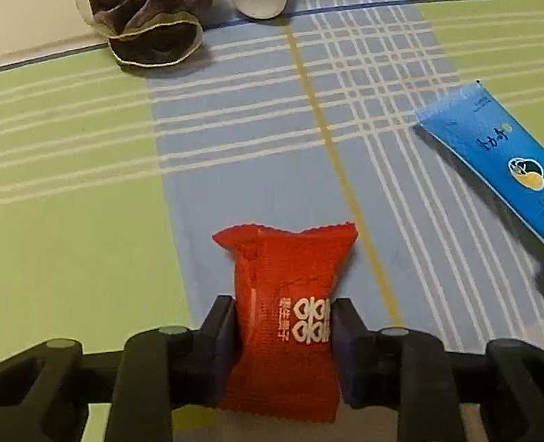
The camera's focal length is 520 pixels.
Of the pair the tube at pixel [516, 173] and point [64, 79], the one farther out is point [64, 79].
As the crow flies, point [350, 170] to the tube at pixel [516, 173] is 7 centimetres.
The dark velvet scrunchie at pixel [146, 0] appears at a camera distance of 21 centimetres.
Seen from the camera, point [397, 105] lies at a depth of 24 centimetres.
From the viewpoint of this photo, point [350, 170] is 22 centimetres away.
